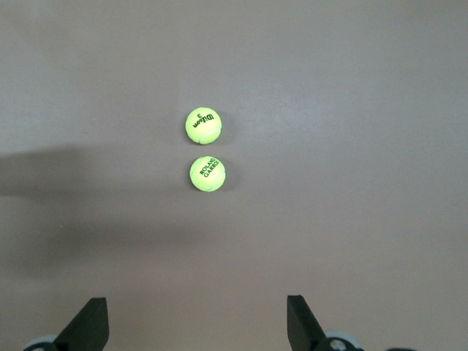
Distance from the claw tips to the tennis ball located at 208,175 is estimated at 0.414 m.
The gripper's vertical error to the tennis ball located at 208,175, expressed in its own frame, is 0.040 m up.
